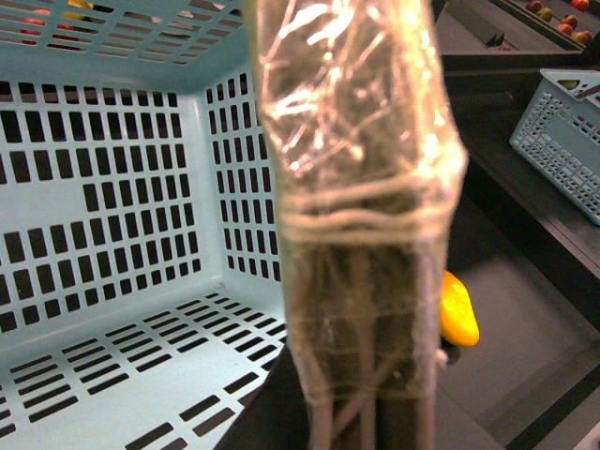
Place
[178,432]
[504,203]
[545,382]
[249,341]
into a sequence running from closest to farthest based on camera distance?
1. [178,432]
2. [249,341]
3. [545,382]
4. [504,203]

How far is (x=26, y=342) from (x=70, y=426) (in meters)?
0.095

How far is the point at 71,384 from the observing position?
24.5 cm

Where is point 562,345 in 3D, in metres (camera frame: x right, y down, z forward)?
(0.426, 0.187, 0.600)

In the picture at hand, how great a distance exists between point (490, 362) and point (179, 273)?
0.462m

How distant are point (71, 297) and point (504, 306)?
2.092 feet

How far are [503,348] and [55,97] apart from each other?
637mm

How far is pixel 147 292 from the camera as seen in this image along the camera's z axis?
12.77 inches

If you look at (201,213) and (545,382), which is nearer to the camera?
(201,213)

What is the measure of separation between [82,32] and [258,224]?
0.569 ft

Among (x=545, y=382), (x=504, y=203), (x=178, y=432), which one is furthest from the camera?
(x=504, y=203)

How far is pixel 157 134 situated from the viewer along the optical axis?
0.313 m

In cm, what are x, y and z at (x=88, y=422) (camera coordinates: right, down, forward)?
(-12.4, 11.3, 21.8)

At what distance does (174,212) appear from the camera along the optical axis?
33.3cm

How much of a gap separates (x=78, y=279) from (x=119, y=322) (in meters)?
0.048

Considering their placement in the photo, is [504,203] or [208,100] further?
[504,203]

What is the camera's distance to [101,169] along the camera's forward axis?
29.2 centimetres

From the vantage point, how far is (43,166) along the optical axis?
0.877 ft

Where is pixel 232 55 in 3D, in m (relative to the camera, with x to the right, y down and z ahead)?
(-0.049, -0.126, 0.269)

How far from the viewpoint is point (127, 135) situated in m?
0.297

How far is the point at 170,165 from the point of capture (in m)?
0.327

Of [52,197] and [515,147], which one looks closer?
[52,197]

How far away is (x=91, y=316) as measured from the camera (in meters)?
0.299
